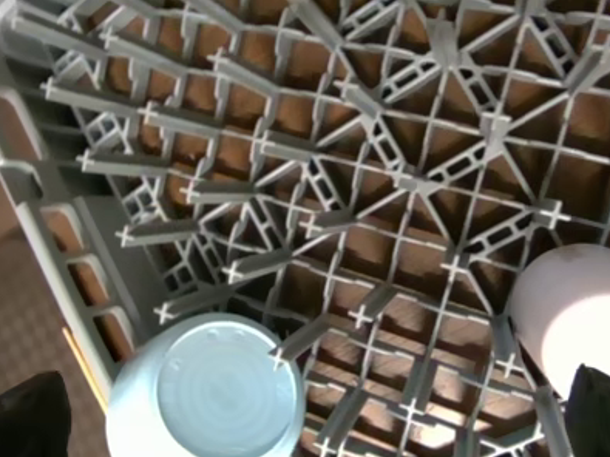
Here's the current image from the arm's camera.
Depth of point [440, 277] from the viewer in metres?
Answer: Roughly 0.326 m.
Point [525, 343] from point [440, 277], distance in metres?
Answer: Roughly 0.081 m.
What is the Euclidean distance between point [522, 148] and point [371, 79] in metres?
Answer: Roughly 0.106 m.
